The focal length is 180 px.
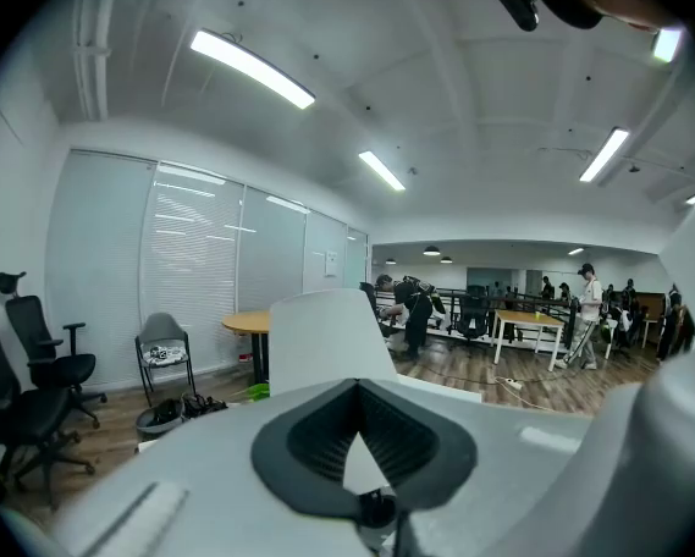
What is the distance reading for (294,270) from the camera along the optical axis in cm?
272.8

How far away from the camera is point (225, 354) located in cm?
192.8

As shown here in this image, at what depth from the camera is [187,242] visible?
1.604m

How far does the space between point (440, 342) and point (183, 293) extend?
399.6 cm

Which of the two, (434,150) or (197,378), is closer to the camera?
(197,378)

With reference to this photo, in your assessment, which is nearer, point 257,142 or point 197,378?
point 197,378

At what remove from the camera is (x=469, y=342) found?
285.3 cm

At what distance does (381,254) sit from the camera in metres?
5.089

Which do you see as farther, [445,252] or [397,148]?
[445,252]

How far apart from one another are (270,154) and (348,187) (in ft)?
5.782

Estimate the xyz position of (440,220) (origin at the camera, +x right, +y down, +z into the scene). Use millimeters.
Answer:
(1885, -1203, 3437)

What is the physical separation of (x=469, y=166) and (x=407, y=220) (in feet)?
5.483

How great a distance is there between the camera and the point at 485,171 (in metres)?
2.775

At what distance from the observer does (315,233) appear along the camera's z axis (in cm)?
302.8

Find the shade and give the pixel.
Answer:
[326, 335]

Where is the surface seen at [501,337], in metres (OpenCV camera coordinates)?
(2.209, 0.837, 2.091)

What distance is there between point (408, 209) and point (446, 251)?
2.273m

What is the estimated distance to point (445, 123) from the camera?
7.076 ft
